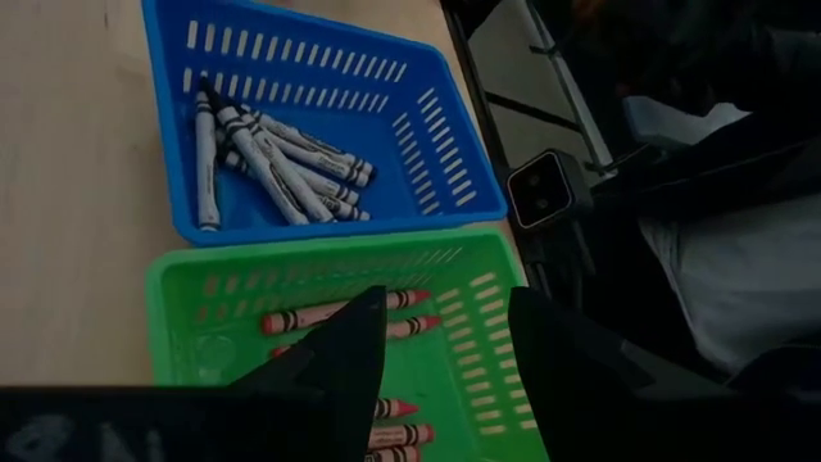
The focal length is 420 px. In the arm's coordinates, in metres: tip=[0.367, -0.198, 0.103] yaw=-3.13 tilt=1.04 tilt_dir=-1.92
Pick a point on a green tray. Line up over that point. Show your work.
Green tray: pixel (193, 290)
Spot straight below the gripper: (317, 389)
Offset right in the picture ≈ -0.060 m
Offset up in the picture ≈ 0.017 m
Picture right, in the arm's axes = (cos(yaw), sin(yaw)) = (cos(-3.13), sin(-3.13)) = (-1.000, -0.012)
Picture up, in the arm's axes = (-sin(yaw), cos(yaw)) = (0.012, -1.000)
Move = offset right · picture right + offset up · picture up = -0.060 · (-1.000, -0.012) + 0.017 · (0.012, -1.000) = (0.060, -0.016) m
New position = tip + move = (0.367, -0.198) + (0.060, -0.016) = (0.427, -0.214) m
Distance to move = √(0.060² + (-0.016)²) = 0.062 m
Lined up before moving (within 0.02 m)? 0.062 ≥ 0.02, so no
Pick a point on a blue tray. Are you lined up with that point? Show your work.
Blue tray: pixel (423, 114)
Spot straight below the gripper: (317, 389)
Offset right in the picture ≈ 0.030 m
Offset up in the picture ≈ 0.155 m
Picture right, in the arm's axes = (cos(yaw), sin(yaw)) = (cos(-3.13), sin(-3.13)) = (-1.000, -0.012)
Picture up, in the arm's axes = (-sin(yaw), cos(yaw)) = (0.012, -1.000)
Move = offset right · picture right + offset up · picture up = 0.030 · (-1.000, -0.012) + 0.155 · (0.012, -1.000) = (-0.028, -0.155) m
New position = tip + move = (0.367, -0.198) + (-0.028, -0.155) = (0.339, -0.353) m
Distance to move = √((-0.028)² + (-0.155)²) = 0.158 m
Lined up (within 0.02 m)? 0.158 ≥ 0.02, so no
